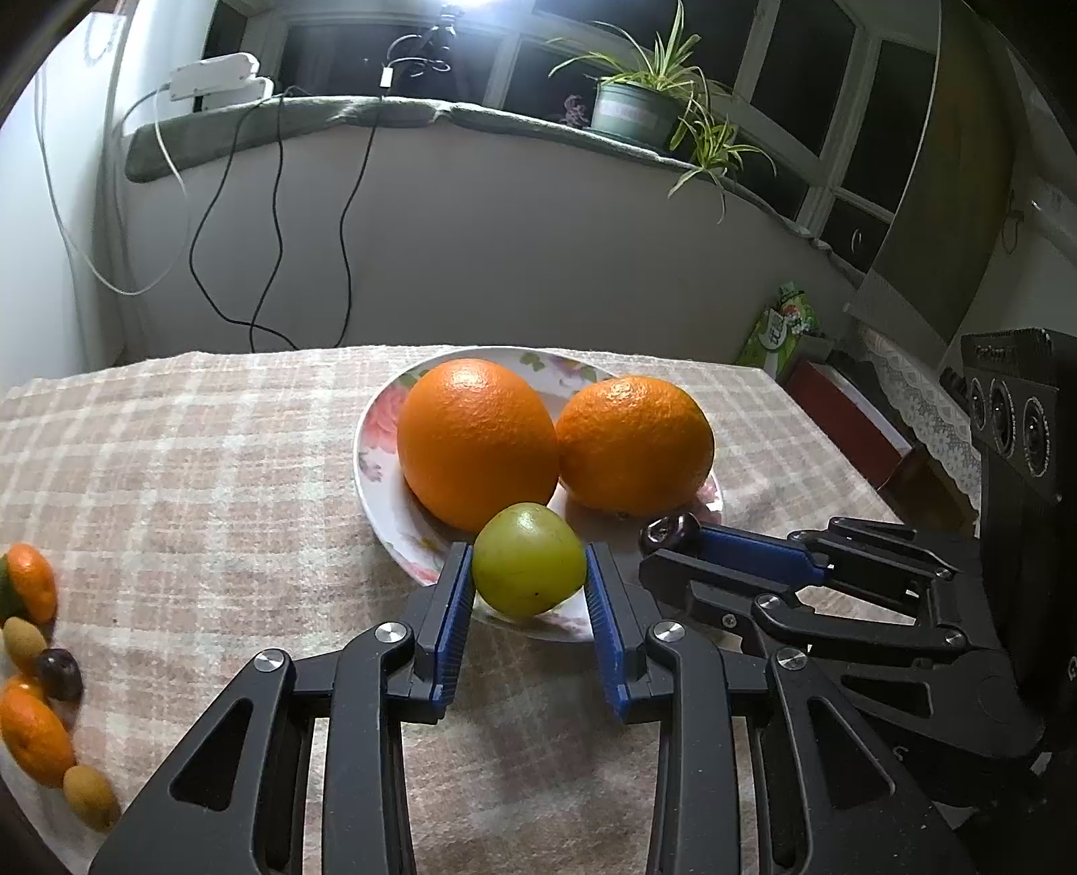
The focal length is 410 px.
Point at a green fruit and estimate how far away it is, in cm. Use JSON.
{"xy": [529, 561], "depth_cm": 10.9}
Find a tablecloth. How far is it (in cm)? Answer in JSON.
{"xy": [202, 485], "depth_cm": 16.0}
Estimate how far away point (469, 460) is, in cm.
14.4
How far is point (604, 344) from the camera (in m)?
0.713
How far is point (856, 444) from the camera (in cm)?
65.1
